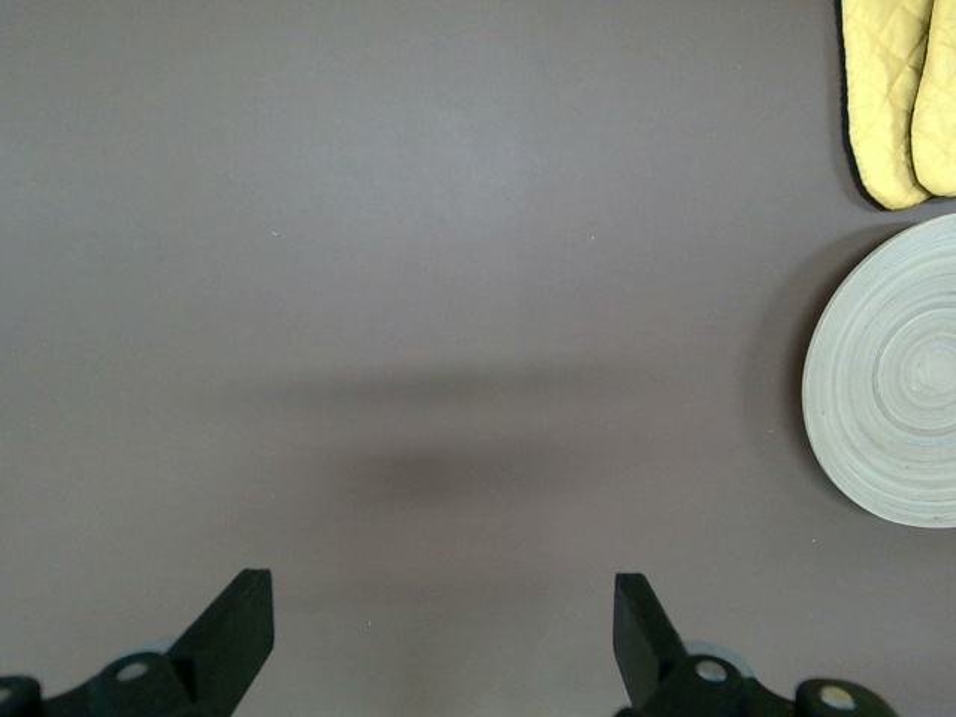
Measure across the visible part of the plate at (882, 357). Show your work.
Physical span: about 25.4 cm
Edges: (879, 248), (879, 514)
Span in pixels = 514 - 248 = 266 px
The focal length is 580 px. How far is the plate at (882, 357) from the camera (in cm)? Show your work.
Distance from the camera = focal length * physical span / span in pixels = 580 * 25.4 / 266 = 55.4 cm
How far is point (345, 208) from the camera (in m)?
0.504
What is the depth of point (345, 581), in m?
0.567
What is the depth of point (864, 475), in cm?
54.9
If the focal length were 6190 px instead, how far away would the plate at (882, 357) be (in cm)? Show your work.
Distance from the camera = focal length * physical span / span in pixels = 6190 * 25.4 / 266 = 591.1 cm
